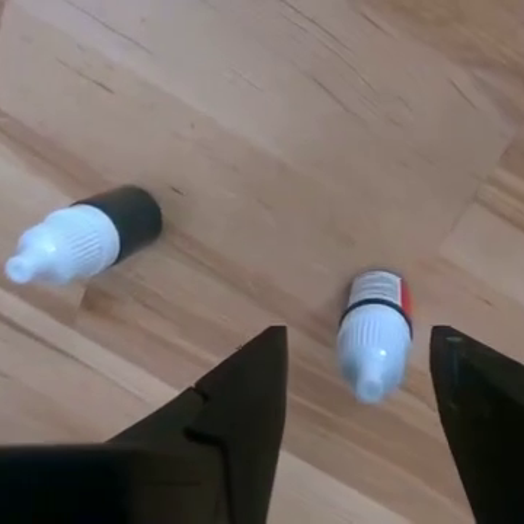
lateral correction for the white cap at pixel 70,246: Left.
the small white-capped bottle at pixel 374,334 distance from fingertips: 0.4 centimeters.
